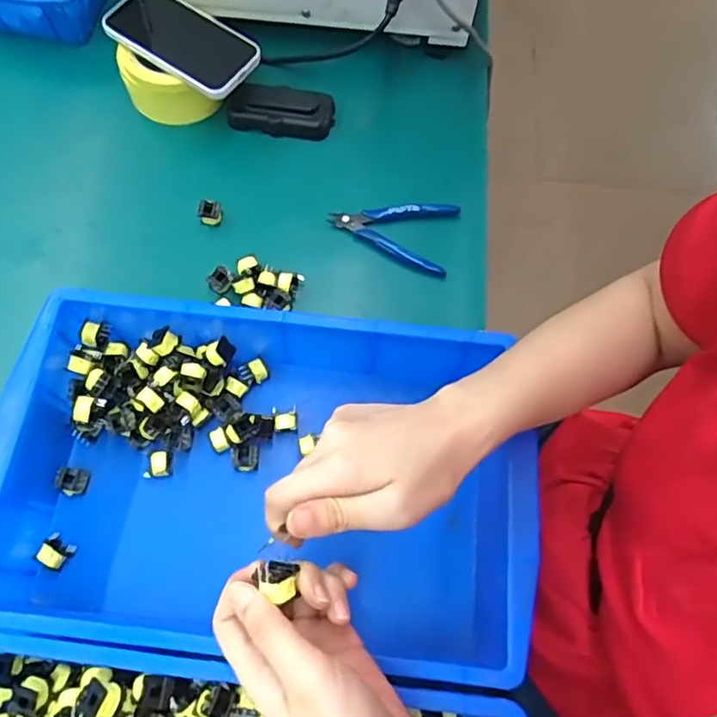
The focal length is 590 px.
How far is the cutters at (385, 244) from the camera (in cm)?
57.0
